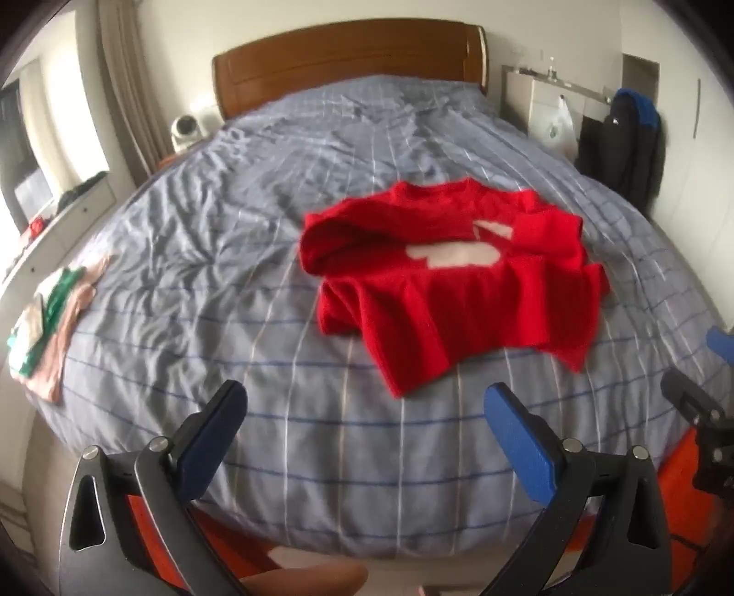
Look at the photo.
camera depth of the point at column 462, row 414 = 0.210 metres
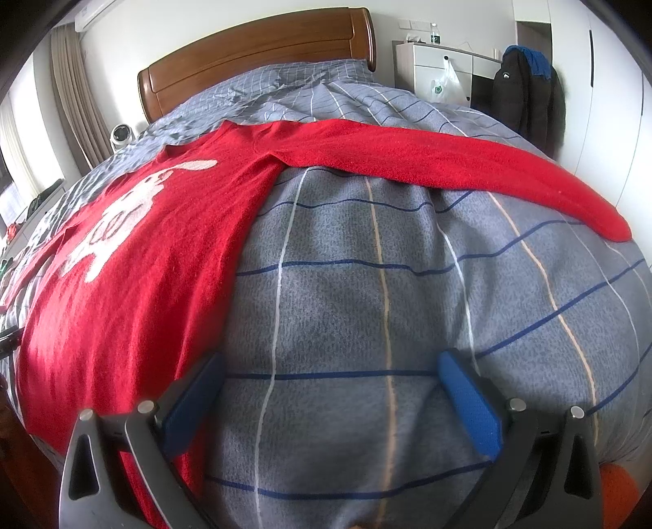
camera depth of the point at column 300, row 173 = 0.191 metres
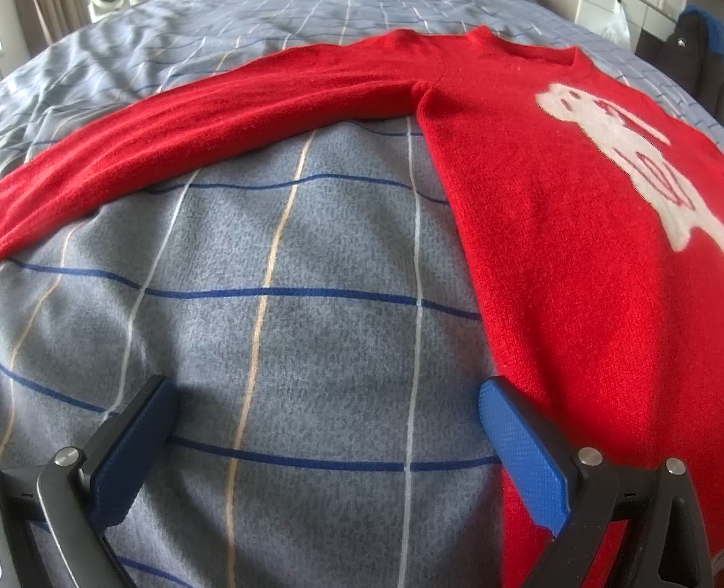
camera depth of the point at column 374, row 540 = 0.077 metres
